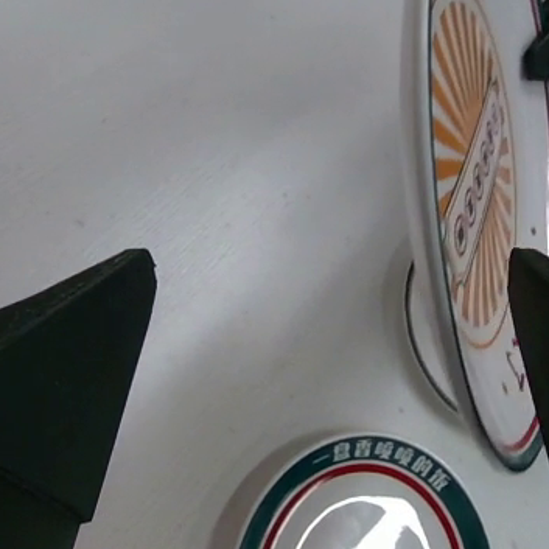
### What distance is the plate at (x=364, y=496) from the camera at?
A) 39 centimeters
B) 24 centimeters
A

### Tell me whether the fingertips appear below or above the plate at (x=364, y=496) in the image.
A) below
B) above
B

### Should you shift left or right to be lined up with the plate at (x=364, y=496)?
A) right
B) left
A

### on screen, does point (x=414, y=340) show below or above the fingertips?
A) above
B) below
B

